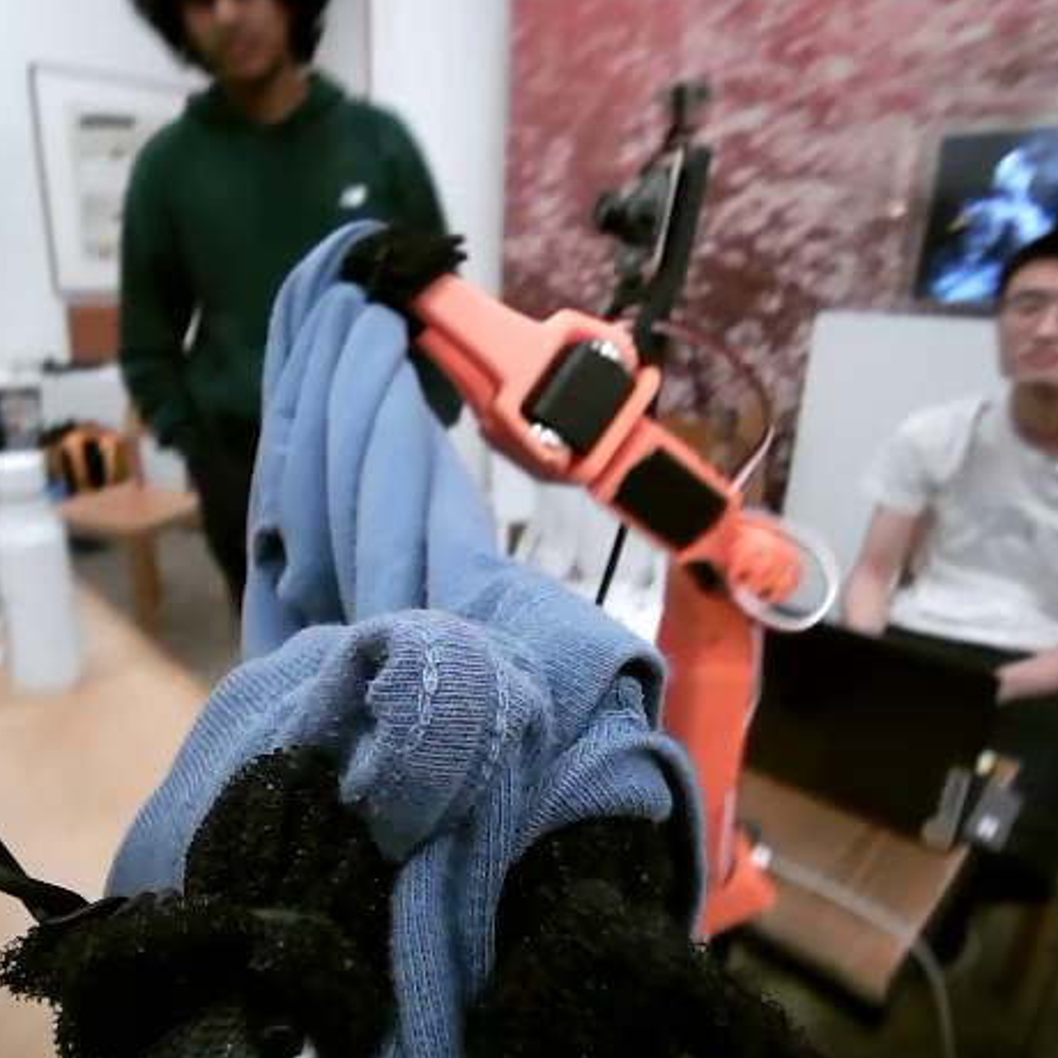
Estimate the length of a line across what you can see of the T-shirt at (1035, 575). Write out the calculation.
Physical size ≈ 30.5 cm
Edge pixels: (1035, 447), (1035, 649)
Size in the image = 649 − 447 = 202 px
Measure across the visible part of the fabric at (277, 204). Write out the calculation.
Physical size ≈ 50.5 cm
Edge pixels: (123, 364), (372, 106)
Size in the image = √((372 − 123)² + (364 − 106)²) = 359 px
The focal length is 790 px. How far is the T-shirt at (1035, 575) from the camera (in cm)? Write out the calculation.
Depth = focal length × physical size / size in the image = 790 × 30.5 / 202 = 119.3 cm
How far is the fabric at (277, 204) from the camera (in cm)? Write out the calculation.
Depth = focal length × physical size / size in the image = 790 × 50.5 / 359 = 111.1 cm
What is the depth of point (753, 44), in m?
2.022
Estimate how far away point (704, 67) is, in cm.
209.8
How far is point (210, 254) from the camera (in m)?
1.065
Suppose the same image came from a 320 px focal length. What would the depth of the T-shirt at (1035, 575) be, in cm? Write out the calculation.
Depth = focal length × physical size / size in the image = 320 × 30.5 / 202 = 48.3 cm
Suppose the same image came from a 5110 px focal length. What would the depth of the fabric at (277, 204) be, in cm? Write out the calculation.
Depth = focal length × physical size / size in the image = 5110 × 50.5 / 359 = 718.8 cm
